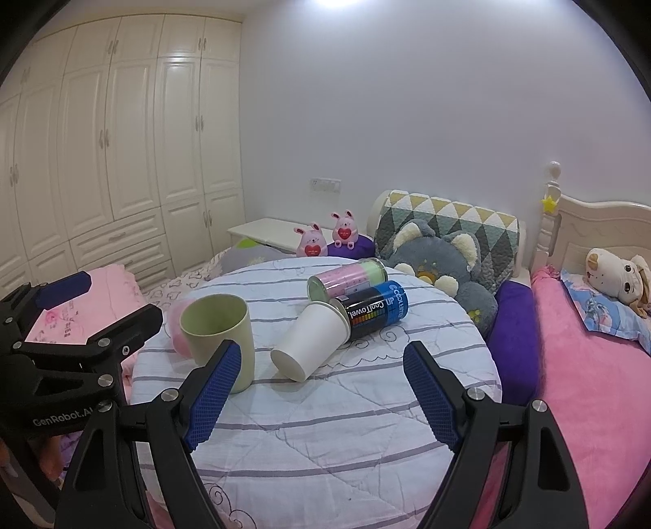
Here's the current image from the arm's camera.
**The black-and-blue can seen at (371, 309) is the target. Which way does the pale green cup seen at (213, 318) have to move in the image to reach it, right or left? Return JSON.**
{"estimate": "right"}

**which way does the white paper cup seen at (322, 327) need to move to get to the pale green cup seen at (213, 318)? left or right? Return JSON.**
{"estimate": "left"}

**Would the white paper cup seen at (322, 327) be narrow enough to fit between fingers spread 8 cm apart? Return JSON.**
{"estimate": true}

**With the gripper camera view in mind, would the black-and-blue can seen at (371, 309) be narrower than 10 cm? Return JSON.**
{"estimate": true}

